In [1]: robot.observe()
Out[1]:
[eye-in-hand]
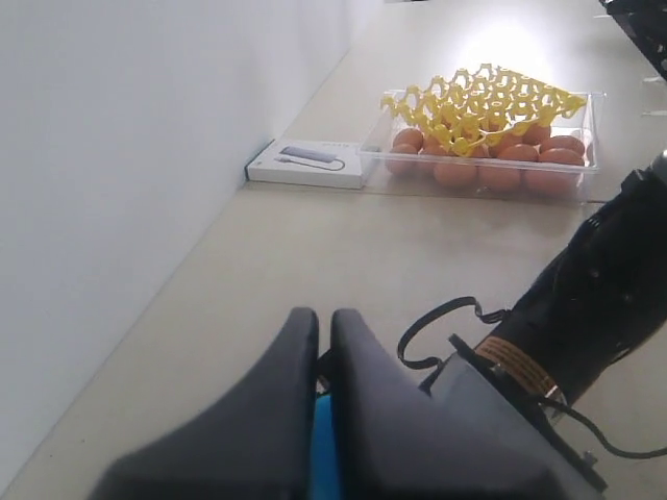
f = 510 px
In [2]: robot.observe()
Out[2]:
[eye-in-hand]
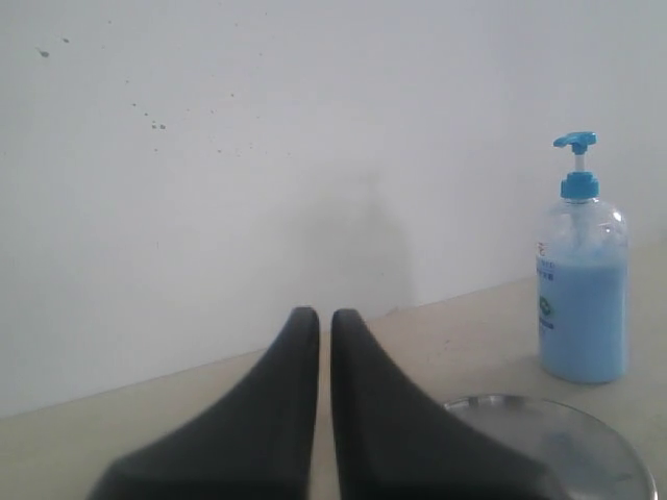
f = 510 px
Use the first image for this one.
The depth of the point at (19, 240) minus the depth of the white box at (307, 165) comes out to -413 millimeters.
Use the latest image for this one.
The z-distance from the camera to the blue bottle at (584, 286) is 443 millimeters.
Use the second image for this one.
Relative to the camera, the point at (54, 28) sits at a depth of 471 millimeters.
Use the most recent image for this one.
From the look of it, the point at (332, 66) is 558 millimeters from the camera.
